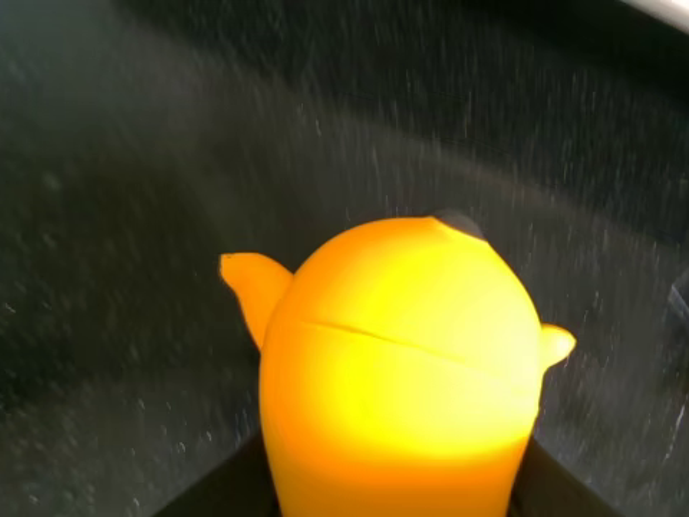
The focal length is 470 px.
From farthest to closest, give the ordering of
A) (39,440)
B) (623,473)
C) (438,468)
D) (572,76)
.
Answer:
(572,76) > (623,473) > (39,440) > (438,468)

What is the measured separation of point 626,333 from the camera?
0.223 metres

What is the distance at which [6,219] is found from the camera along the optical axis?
0.673ft

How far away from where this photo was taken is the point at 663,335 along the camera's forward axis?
0.225 metres

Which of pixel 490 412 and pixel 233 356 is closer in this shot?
pixel 490 412

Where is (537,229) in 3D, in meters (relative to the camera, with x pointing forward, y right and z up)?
(0.230, 0.098, 0.015)

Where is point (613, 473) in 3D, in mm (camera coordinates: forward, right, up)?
(209, 125, -99)

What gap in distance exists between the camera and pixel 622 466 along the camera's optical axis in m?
0.210

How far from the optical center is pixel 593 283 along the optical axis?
22.7 centimetres

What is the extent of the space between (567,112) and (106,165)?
23.4 cm

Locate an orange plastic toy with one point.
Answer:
(398, 372)

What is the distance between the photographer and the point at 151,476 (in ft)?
0.616

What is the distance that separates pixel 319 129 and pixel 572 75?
14.5 cm

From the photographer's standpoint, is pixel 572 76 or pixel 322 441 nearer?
pixel 322 441

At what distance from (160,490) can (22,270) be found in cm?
10.8

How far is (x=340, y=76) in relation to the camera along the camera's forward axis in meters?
0.237

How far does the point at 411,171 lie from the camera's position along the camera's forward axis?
0.230 meters

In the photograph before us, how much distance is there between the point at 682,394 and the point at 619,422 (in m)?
0.038
